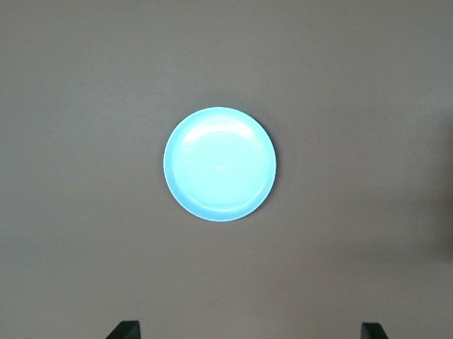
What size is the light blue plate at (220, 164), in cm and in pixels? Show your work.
True span: about 18.6 cm
Edge pixels: (220, 107), (220, 221)
Apparent span = 221 - 107 = 114 px
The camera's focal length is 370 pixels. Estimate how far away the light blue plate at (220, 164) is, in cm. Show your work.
Distance from the camera = focal length * true span / apparent span = 370 * 18.6 / 114 = 60.4 cm
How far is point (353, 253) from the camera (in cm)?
63.0
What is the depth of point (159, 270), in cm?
65.7
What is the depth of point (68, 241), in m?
0.661
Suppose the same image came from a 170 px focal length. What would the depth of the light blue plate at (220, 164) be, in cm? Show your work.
Distance from the camera = focal length * true span / apparent span = 170 * 18.6 / 114 = 27.7 cm
